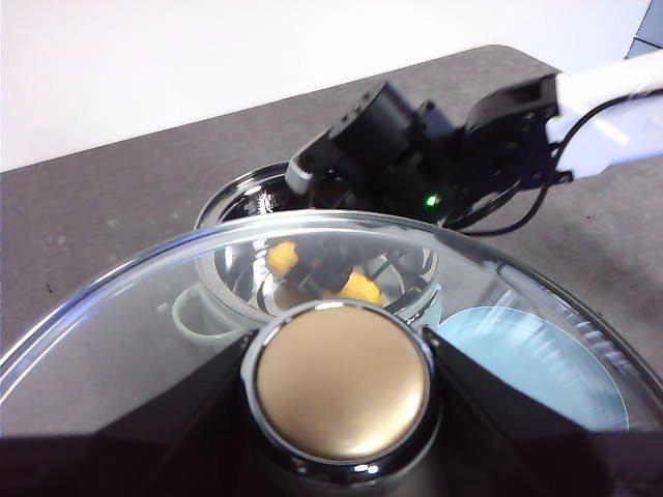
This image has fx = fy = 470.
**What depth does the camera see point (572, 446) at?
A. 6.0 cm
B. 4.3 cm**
A

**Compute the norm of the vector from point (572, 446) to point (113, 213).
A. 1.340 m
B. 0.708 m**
B

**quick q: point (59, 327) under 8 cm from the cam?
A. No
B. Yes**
A

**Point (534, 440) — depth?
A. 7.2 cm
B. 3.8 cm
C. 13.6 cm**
A

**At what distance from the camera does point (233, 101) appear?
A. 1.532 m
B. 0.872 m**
B

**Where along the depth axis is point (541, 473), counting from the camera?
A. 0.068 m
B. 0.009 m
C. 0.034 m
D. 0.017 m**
A

